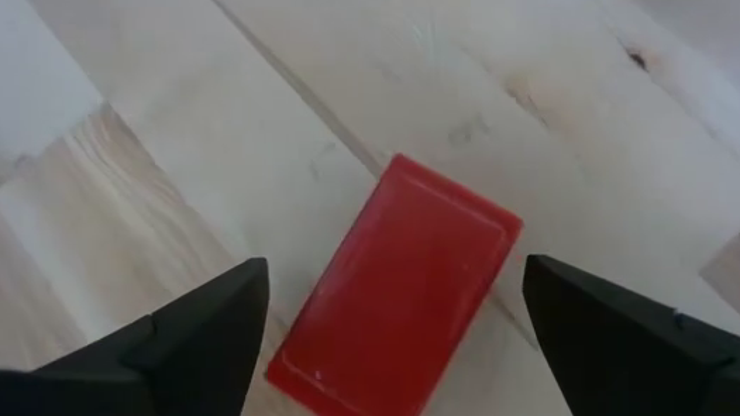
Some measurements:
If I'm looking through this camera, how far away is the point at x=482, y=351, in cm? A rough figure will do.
Roughly 12 cm from the viewpoint.

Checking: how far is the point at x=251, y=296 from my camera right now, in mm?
Around 92 mm.

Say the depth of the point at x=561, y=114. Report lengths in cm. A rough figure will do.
The point at x=561, y=114 sits about 13 cm away.

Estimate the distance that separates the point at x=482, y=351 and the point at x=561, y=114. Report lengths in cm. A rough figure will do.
Best guess: 7 cm.

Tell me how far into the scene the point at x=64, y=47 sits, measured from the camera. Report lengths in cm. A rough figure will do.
I'd say 14 cm.

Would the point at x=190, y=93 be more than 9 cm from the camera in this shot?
yes

